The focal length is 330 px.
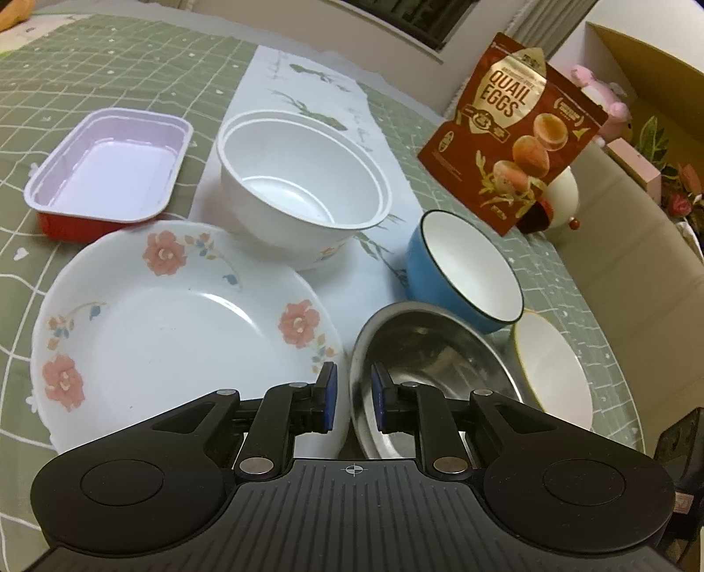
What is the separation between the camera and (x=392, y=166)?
517 millimetres

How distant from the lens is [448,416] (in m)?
0.081

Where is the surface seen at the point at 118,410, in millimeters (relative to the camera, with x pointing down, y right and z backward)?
(65, -127, -135)

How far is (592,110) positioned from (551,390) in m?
0.524

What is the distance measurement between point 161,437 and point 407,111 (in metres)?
0.996

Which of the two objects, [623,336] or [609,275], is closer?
[623,336]

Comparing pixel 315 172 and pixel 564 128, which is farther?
pixel 564 128

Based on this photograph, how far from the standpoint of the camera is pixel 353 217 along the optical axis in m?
0.285

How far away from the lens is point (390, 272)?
33.2cm

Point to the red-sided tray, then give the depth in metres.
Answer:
[111,172], 0.222 metres

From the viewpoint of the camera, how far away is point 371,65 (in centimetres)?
170.8

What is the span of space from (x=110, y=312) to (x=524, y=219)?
2.530 ft

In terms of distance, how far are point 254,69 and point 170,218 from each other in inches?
19.59

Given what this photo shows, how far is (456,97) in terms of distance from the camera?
1.805m

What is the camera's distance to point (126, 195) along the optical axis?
0.219 m

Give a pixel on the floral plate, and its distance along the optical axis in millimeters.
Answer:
(176, 325), 185 millimeters

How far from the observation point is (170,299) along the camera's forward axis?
0.628 ft

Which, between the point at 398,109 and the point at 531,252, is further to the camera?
the point at 398,109

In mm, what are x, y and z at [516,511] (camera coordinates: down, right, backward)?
(39, 29, -43)
